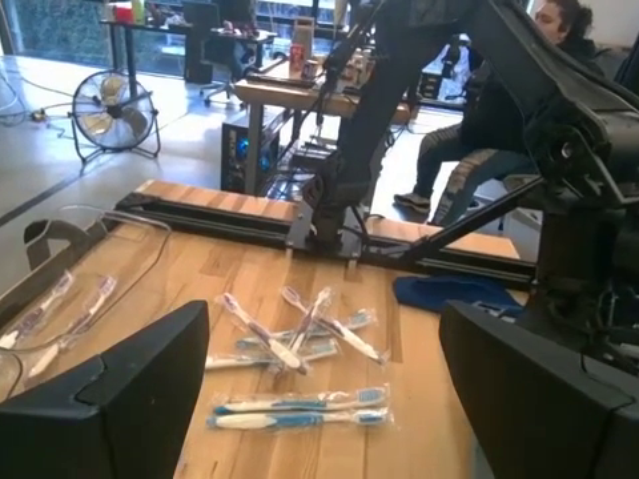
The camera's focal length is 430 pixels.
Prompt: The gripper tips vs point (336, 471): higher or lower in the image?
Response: higher

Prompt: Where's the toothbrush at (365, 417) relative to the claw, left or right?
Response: right

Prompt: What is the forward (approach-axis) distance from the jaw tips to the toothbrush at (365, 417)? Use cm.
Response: roughly 27.2 centimeters

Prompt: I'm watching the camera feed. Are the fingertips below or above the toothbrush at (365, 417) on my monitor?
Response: above

